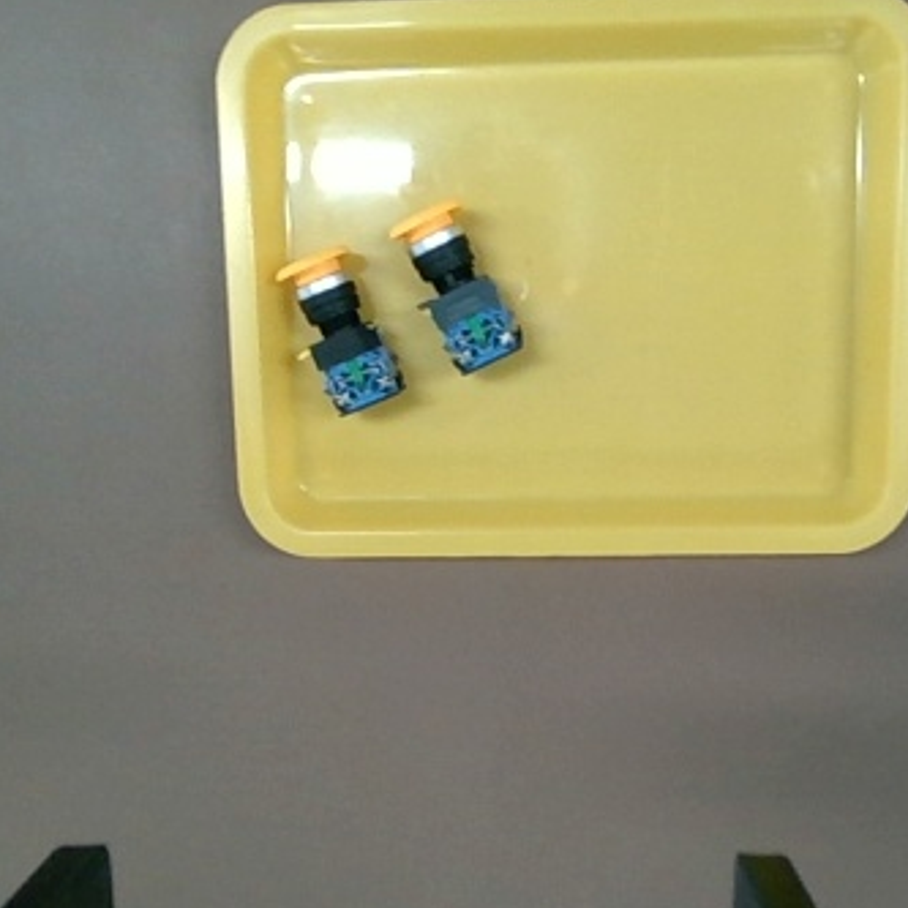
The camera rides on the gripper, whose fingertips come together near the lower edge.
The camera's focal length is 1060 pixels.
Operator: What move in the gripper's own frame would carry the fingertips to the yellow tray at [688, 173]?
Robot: 10.6 cm right, then 17.5 cm up, then 37.8 cm forward
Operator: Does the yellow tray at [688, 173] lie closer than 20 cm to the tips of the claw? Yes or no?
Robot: no
